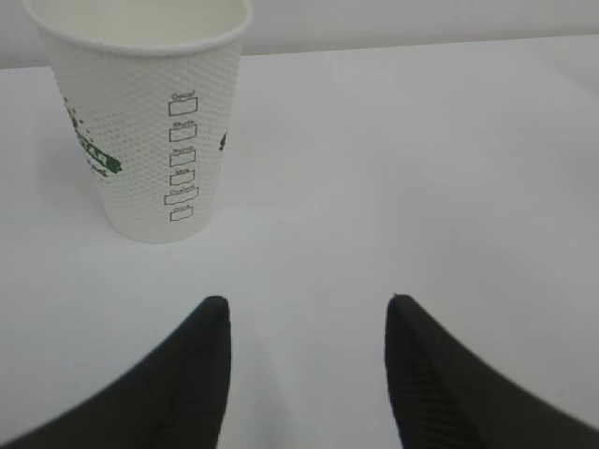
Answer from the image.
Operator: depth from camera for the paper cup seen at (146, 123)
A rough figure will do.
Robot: 0.18 m
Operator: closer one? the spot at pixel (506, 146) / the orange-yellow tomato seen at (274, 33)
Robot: not visible
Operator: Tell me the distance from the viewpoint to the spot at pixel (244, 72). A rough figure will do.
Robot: 0.39 m
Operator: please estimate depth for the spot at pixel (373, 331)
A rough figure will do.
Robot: 0.22 m
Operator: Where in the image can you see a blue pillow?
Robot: no blue pillow in this image
